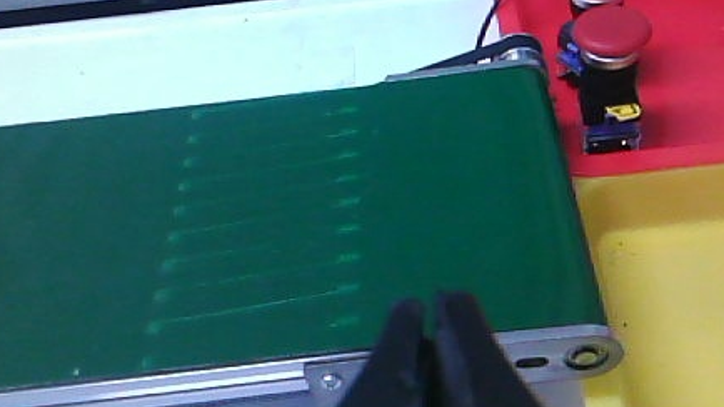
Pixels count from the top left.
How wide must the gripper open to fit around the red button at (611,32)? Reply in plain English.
It measures about 3.7 cm.
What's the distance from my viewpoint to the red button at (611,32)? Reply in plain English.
40.0 cm or so.
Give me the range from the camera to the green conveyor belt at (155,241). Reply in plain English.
That's 34.2 cm.
